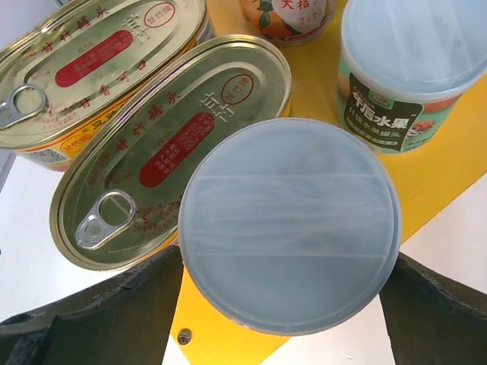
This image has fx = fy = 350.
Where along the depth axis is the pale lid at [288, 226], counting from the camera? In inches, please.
4.6 in.
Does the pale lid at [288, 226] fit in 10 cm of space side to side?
Yes.
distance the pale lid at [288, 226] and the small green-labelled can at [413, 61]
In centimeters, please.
8.9 cm.
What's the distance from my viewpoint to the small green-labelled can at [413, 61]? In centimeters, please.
14.3 cm.
